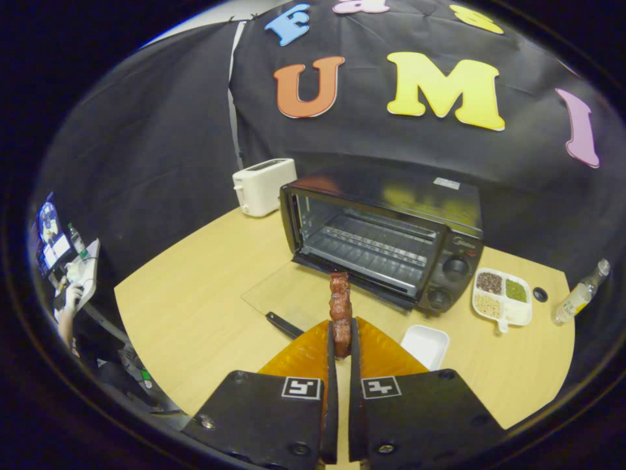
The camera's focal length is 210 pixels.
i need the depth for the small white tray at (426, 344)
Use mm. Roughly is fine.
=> approx. 239 mm
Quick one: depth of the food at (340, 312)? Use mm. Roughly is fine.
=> approx. 126 mm
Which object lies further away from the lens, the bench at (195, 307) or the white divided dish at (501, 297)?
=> the bench
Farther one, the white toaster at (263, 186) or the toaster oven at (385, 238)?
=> the white toaster
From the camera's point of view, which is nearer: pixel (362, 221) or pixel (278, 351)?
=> pixel (278, 351)
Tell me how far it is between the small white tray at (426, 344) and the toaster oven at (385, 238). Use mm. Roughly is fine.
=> approx. 274 mm
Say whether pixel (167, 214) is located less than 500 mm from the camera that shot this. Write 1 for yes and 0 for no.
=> 0
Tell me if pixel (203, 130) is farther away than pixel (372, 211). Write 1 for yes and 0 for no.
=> 1
